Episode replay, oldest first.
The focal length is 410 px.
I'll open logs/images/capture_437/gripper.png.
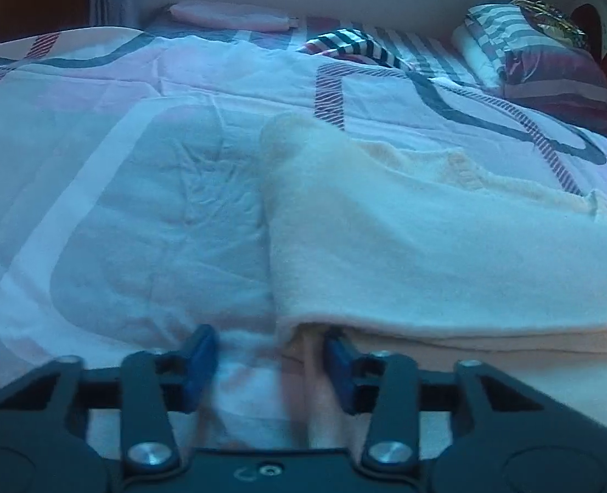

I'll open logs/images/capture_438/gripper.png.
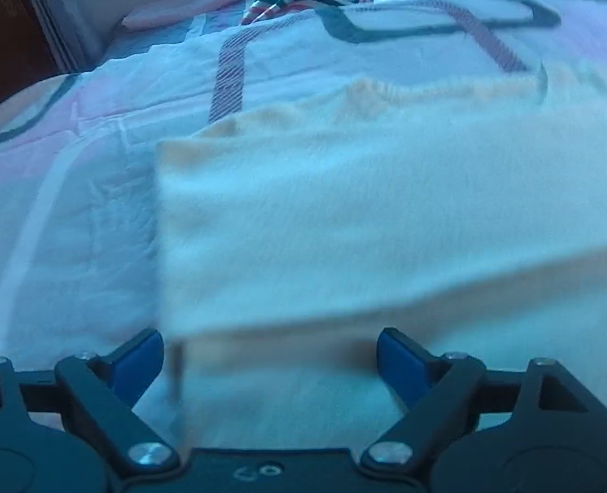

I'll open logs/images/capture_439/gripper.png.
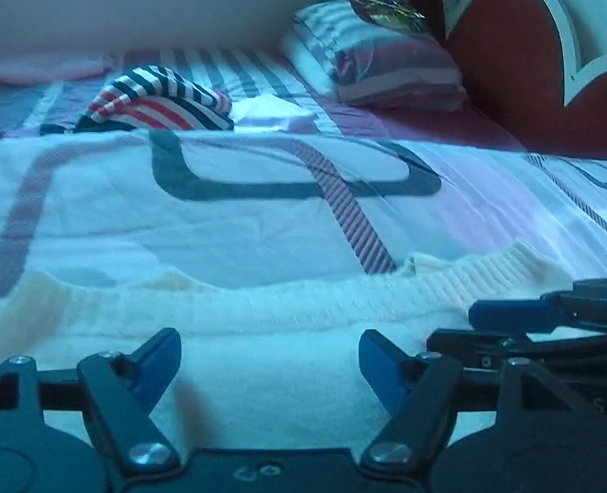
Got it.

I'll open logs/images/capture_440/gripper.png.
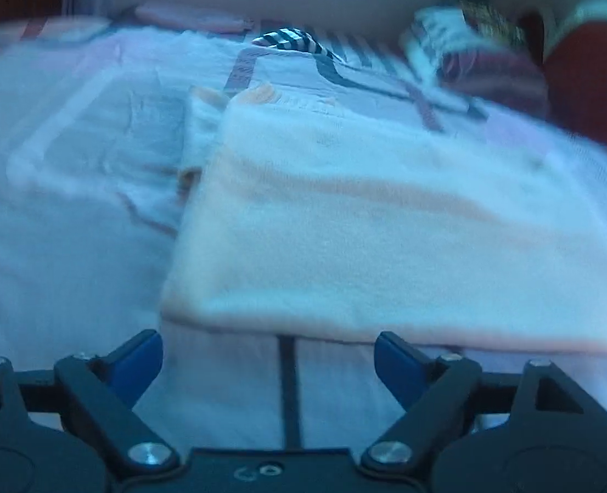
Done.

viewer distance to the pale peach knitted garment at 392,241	26.2 cm
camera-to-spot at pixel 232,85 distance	42.5 cm
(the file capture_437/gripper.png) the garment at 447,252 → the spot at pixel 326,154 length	8.7 cm
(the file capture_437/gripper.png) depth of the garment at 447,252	20.0 cm
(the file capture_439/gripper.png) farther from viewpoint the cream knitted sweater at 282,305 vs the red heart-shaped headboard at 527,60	the red heart-shaped headboard
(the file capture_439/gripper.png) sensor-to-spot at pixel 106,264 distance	21.9 cm
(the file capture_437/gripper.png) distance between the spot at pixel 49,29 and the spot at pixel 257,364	224.0 cm
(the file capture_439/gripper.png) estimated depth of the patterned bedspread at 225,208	28.0 cm
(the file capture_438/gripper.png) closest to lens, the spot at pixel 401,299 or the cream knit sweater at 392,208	the spot at pixel 401,299
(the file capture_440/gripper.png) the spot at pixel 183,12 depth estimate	155.9 cm
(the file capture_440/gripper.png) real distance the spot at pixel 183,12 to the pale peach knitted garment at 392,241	176.0 cm
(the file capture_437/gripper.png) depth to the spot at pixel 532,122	41.2 cm
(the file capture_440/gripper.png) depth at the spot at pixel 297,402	17.6 cm
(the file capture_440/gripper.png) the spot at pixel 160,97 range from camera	36.8 cm
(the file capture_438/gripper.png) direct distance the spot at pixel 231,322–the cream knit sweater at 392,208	9.3 cm
